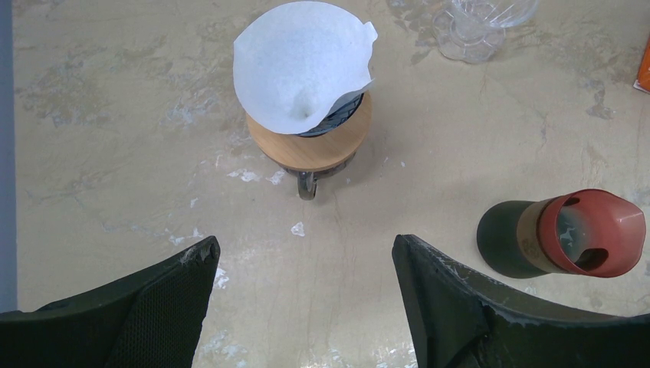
- the white filter left-right relation to gripper: left
- forward distance from the fingertips along the gripper's axis to the white filter (centimetres): 18.8
